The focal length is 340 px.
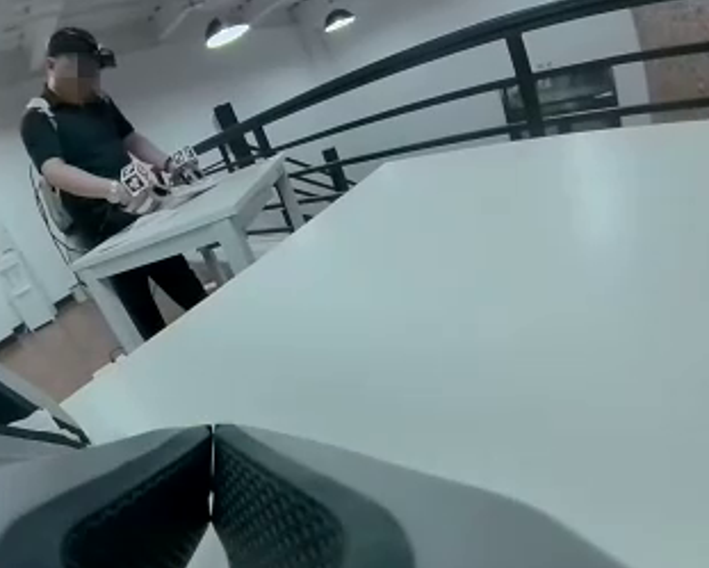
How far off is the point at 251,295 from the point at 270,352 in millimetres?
93

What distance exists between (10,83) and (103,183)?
3311 mm

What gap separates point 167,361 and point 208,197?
2.824ft

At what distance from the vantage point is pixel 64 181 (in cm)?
78.2

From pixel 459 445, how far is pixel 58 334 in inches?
127.62

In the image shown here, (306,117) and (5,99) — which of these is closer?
(5,99)

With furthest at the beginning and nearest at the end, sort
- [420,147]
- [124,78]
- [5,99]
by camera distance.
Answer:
[124,78] → [5,99] → [420,147]

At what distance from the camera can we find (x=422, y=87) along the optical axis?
4572 millimetres

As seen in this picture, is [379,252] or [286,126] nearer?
[379,252]

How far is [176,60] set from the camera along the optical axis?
134.66 inches

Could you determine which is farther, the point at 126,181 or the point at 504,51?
the point at 504,51

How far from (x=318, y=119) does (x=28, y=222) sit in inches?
177.19

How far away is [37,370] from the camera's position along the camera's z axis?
168.2cm

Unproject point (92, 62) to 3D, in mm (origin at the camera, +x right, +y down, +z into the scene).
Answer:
(-797, -747, 770)

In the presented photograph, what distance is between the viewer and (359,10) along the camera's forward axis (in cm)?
462.7

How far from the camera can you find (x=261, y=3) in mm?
3992

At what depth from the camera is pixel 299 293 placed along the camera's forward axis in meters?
0.278

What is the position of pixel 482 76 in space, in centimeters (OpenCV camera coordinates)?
(180.0, -257.8, 423.0)

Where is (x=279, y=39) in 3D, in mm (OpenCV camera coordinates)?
(-946, -3936, 4777)

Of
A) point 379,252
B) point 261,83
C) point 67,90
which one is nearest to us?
point 379,252

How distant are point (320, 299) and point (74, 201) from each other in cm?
124.2

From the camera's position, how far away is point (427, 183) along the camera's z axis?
0.418 m

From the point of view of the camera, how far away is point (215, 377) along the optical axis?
0.206 m
